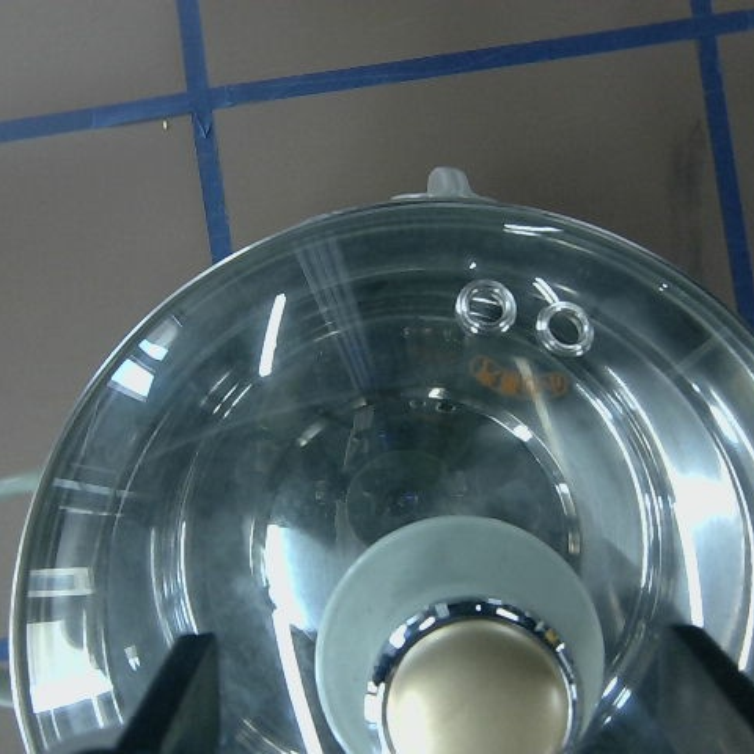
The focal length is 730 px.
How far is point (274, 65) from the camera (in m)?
0.339
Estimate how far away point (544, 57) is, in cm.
34.2
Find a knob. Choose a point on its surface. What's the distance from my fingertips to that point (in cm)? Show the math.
Where the fingertips would meet: at (434, 645), depth ≈ 16.0 cm
Knob: at (478, 698), depth ≈ 14.0 cm
Ahead = object depth - fingertip depth = 14.0 - 16.0 = -2.0 cm
Right of the fingertips ≈ 0.7 cm
Down from the fingertips ≈ 0.3 cm
Distance = √(ahead² + right² + down²) = √((-2.0)² + 0.7² + 0.3²) = 2.1 cm
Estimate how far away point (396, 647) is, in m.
0.144
